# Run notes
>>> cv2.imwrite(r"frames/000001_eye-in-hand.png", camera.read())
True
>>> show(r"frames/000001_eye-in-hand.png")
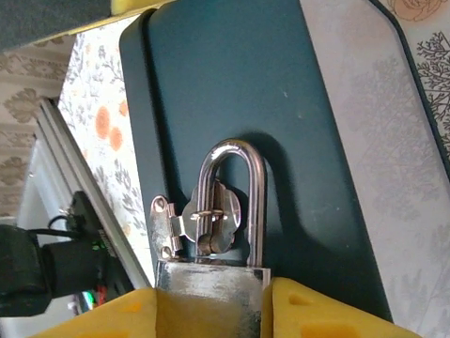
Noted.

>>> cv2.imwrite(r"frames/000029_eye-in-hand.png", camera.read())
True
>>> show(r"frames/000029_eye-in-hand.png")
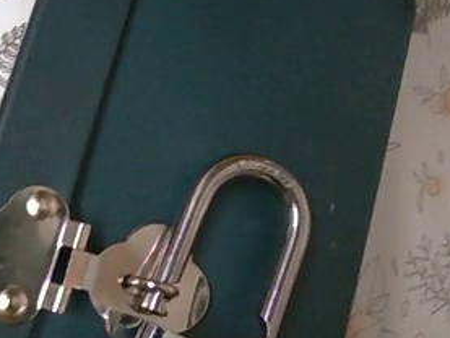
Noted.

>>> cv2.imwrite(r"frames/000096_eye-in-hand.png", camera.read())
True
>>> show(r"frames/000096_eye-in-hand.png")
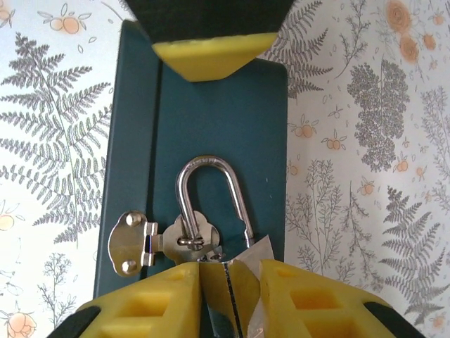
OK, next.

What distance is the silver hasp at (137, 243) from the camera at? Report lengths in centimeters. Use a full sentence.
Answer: As far as I can tell, the silver hasp at (137, 243) is 9.8 cm from the camera.
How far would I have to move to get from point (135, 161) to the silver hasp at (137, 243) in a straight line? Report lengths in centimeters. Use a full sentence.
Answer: From point (135, 161) to the silver hasp at (137, 243) it is 3.0 cm.
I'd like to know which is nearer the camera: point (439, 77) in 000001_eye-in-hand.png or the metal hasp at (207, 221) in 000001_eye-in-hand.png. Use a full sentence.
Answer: The nearer to the camera, of point (439, 77) in 000001_eye-in-hand.png and the metal hasp at (207, 221) in 000001_eye-in-hand.png, is the metal hasp at (207, 221) in 000001_eye-in-hand.png.
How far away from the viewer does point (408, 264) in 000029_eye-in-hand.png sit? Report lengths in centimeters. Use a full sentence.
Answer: The estimated depth of point (408, 264) in 000029_eye-in-hand.png from the camera is 28.2 cm.
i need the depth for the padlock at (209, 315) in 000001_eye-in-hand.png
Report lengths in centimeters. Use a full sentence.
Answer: The distance between the lens and the padlock at (209, 315) in 000001_eye-in-hand.png is 8.5 cm.
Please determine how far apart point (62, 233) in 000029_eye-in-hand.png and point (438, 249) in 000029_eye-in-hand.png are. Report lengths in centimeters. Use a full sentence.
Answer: The estimated distance from point (438, 249) in 000029_eye-in-hand.png to point (62, 233) in 000029_eye-in-hand.png is 22.2 cm.
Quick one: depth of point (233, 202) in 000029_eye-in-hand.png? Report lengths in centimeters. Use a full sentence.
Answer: Along the camera's viewing axis, point (233, 202) in 000029_eye-in-hand.png is 12.4 cm out.
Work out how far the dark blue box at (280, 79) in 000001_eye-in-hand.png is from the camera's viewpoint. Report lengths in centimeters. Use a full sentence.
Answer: The distance from the camera to the dark blue box at (280, 79) in 000001_eye-in-hand.png comes out to 9.7 cm.
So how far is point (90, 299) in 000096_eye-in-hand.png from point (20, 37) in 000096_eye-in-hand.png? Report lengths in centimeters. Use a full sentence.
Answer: The direct distance between point (90, 299) in 000096_eye-in-hand.png and point (20, 37) in 000096_eye-in-hand.png works out to 20.2 cm.
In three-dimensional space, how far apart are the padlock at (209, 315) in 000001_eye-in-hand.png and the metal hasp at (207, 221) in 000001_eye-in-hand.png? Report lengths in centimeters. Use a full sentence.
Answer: The Euclidean distance from the padlock at (209, 315) in 000001_eye-in-hand.png to the metal hasp at (207, 221) in 000001_eye-in-hand.png measures 2.7 cm.
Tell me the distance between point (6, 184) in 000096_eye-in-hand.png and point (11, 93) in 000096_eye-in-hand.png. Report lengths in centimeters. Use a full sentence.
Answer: The vector from point (6, 184) in 000096_eye-in-hand.png to point (11, 93) in 000096_eye-in-hand.png has a length of 6.6 cm.
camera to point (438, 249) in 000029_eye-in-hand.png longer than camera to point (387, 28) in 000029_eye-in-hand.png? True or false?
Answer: True
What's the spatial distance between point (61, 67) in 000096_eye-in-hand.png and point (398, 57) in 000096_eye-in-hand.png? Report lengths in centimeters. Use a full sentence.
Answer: Going straight from point (61, 67) in 000096_eye-in-hand.png to point (398, 57) in 000096_eye-in-hand.png covers 35.6 cm.
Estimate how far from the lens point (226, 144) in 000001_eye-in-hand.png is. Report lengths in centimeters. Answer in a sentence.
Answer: The distance from the camera to point (226, 144) in 000001_eye-in-hand.png comes out to 10.1 cm.
